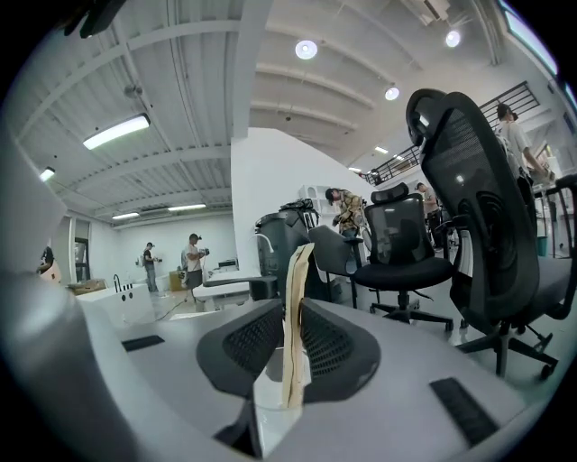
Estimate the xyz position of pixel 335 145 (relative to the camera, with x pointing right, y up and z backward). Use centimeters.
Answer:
(250.0, 469.0, -647.0)

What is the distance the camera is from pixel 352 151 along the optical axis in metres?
5.987

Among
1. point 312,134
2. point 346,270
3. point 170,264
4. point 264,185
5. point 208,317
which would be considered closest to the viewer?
point 208,317

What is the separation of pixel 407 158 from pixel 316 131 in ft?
13.273

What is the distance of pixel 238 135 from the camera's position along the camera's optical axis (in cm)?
165.0

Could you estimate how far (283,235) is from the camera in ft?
4.120

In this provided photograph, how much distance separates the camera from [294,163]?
2.939 meters

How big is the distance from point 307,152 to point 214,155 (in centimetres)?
219.1

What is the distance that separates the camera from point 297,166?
295.1 cm

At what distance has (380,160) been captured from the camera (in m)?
5.066

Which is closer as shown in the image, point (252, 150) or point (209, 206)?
point (252, 150)

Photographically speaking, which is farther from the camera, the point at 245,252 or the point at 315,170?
the point at 315,170

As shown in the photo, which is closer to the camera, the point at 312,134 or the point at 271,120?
the point at 271,120

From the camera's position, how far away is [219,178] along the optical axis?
3086 millimetres

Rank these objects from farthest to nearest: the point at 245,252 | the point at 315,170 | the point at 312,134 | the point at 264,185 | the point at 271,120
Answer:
the point at 312,134, the point at 271,120, the point at 315,170, the point at 264,185, the point at 245,252

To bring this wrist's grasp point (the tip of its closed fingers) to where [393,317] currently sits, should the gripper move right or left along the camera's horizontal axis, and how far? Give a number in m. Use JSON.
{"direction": "right", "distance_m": 0.655}

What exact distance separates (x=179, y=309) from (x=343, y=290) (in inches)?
121.54

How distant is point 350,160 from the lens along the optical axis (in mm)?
6294

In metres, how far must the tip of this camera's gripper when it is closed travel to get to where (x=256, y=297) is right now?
0.091

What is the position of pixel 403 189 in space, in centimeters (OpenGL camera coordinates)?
(98.1, 36.5, -94.9)

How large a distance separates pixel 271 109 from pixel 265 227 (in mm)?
5127

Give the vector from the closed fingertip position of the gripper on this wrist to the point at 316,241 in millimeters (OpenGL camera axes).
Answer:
(246, -27, -1075)

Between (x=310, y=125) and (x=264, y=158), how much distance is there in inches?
162.10

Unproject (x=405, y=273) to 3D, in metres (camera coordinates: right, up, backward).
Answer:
(0.548, -0.197, -0.519)

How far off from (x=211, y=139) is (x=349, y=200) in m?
2.390

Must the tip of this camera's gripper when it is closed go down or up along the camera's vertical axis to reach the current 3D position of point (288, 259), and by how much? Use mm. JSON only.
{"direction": "down", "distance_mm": 193}

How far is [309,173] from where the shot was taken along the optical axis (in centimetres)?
302.0
